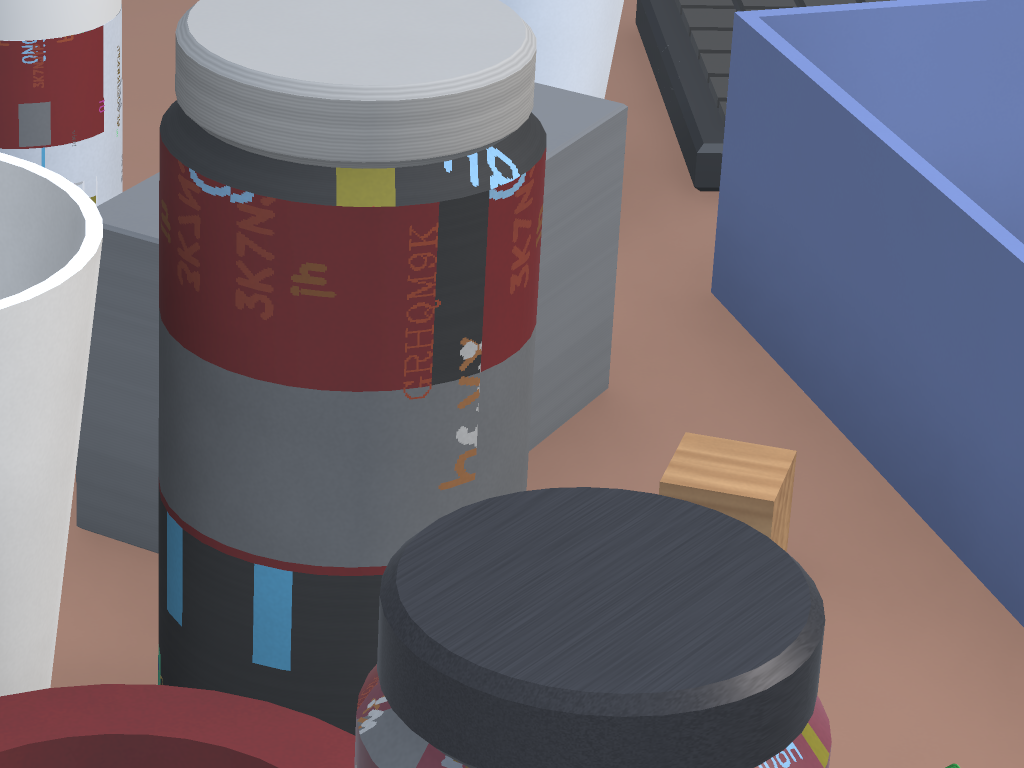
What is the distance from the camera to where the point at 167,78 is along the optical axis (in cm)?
94.3

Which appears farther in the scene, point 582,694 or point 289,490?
point 289,490

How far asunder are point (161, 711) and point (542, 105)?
0.768 ft

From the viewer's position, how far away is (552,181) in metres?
0.716

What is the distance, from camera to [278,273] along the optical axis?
21.86 inches

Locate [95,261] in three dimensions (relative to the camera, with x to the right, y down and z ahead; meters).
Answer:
(-0.071, -0.021, 0.559)

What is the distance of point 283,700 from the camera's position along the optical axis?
23.29 inches

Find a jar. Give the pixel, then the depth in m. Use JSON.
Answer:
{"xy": [334, 321], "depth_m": 0.557}

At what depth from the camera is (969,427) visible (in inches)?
27.43

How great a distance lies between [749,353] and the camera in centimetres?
79.6

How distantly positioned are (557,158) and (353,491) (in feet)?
0.535

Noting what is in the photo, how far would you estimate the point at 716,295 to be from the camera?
82.4 cm

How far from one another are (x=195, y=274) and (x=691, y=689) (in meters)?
0.196

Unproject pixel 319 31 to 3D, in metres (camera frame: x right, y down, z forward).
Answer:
(-0.033, -0.061, 0.566)

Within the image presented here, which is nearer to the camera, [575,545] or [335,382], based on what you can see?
[575,545]

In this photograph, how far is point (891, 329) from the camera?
28.68 inches

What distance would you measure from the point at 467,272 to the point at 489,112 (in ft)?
0.092

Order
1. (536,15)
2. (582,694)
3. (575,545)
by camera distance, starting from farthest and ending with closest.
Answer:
(536,15)
(575,545)
(582,694)
